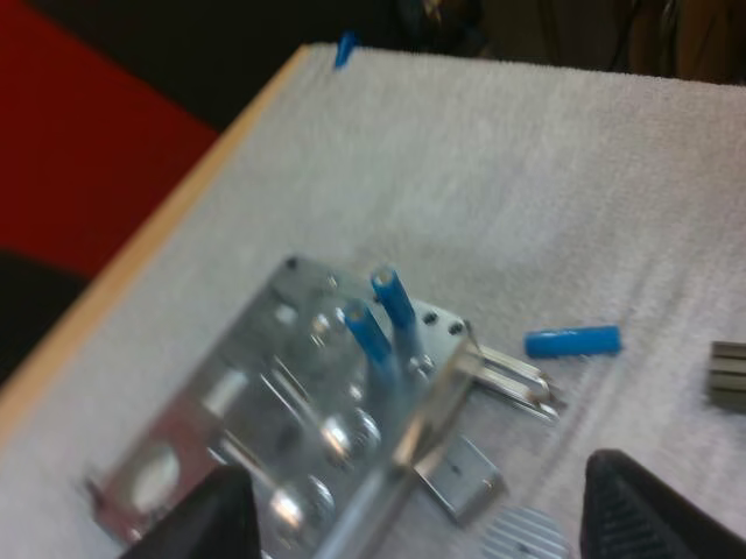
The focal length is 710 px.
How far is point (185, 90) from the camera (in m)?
1.13
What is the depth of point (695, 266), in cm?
52.0
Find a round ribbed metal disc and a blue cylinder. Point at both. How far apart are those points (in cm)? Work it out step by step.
Round ribbed metal disc: at (521, 535), depth ≈ 41.6 cm
Blue cylinder: at (597, 340), depth ≈ 49.2 cm
Difference across the image ≈ 12.7 cm
Depth difference = 49.2 - 41.6 = 7.6 cm
Distance = √(difference across the image² + depth difference²) = √(12.7² + 7.6²) = 14.8 cm
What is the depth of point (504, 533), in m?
0.42
